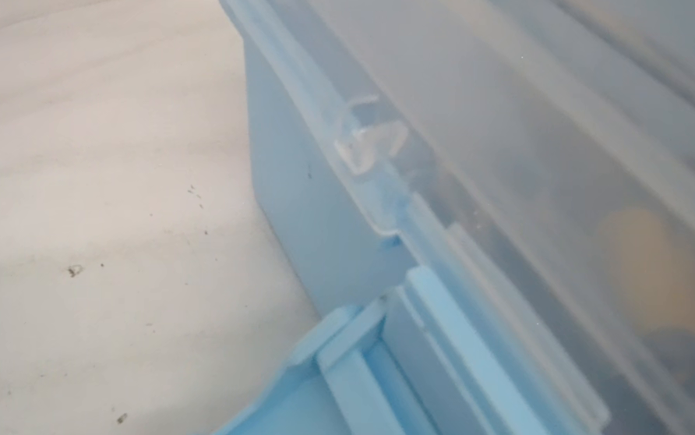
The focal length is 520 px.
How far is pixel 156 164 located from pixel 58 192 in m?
0.035

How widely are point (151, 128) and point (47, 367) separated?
0.102 m

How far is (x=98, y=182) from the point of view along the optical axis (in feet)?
0.607

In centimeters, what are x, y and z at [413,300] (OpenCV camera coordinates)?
(1.1, 1.3, 8.5)

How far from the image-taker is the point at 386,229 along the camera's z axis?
0.096m

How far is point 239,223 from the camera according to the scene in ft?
0.591

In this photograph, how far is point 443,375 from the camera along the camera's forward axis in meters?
0.083

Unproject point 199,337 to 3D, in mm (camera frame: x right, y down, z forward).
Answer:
(-43, 33, 148)

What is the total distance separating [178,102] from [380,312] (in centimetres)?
16.3

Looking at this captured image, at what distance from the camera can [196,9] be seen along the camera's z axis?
27.8cm

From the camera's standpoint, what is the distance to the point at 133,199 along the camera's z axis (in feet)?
0.596

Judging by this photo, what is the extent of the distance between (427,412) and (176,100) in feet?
0.582

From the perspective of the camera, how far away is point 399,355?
0.292ft

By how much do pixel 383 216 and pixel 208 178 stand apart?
115 millimetres

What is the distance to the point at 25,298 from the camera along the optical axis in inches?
5.87

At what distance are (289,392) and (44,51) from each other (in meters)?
0.214

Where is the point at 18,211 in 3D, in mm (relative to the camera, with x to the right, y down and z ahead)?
(-111, -2, 172)

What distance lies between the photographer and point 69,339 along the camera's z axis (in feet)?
0.467
